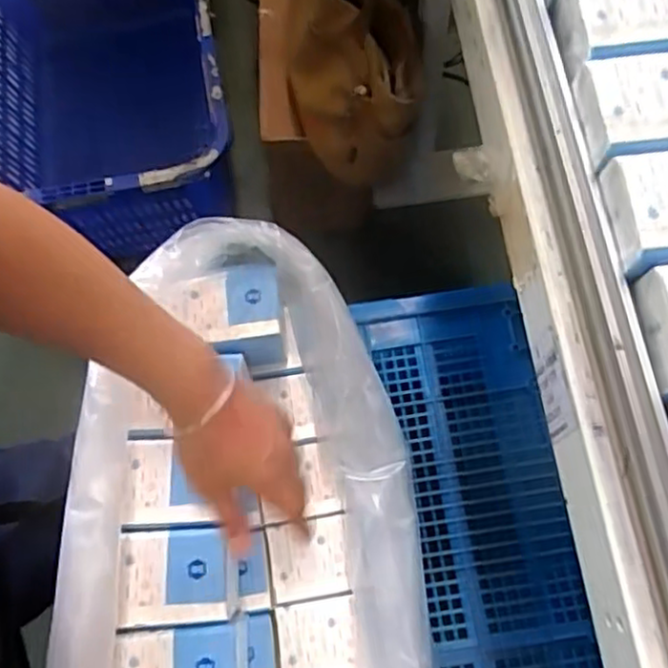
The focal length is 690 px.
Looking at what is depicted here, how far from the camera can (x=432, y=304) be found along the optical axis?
2.777 ft

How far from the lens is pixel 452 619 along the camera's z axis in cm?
77.2

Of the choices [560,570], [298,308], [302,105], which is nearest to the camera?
[298,308]

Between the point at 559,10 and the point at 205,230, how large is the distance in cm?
31.6

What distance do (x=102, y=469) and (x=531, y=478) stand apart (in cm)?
49.2

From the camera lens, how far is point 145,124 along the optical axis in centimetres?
160.2

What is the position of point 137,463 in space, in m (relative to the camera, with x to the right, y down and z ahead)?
(-0.153, 0.099, 0.551)

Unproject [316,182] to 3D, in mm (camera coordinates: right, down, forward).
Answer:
(-33, -281, 1240)

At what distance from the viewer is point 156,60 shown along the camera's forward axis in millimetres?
1517

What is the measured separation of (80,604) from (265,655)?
0.618 feet

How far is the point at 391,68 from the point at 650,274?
1.816 ft

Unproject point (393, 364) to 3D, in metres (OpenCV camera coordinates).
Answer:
(0.072, 0.034, 0.838)

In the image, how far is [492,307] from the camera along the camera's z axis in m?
0.843

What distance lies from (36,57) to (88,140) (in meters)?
0.211

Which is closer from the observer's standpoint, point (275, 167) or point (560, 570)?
point (560, 570)

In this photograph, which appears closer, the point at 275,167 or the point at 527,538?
the point at 527,538

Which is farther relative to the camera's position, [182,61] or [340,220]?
[182,61]

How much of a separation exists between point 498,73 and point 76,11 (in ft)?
4.088

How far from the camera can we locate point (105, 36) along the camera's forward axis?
1.471m

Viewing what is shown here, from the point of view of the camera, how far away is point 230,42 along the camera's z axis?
1.417 m

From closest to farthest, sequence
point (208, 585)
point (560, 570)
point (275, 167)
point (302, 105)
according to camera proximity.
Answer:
point (208, 585), point (560, 570), point (302, 105), point (275, 167)

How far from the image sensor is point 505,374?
0.827m

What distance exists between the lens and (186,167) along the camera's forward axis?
41.18 inches
